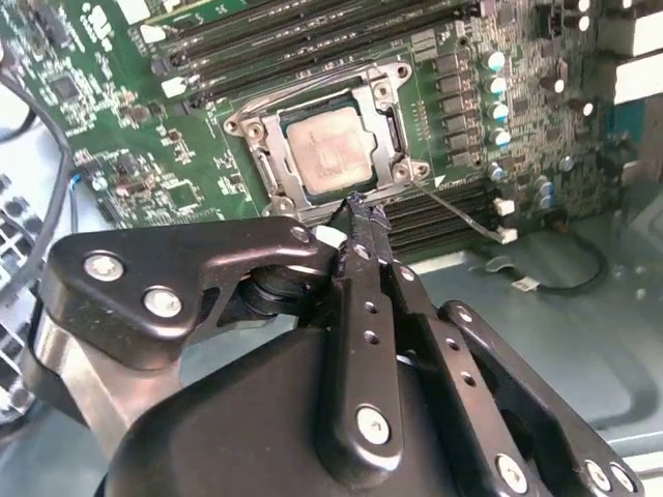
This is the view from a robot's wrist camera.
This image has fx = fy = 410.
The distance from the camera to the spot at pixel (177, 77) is 7.7 inches.
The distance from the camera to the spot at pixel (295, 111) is 8.5 inches.
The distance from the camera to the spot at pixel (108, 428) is 2.4 inches.
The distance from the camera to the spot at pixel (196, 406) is 2.3 inches.
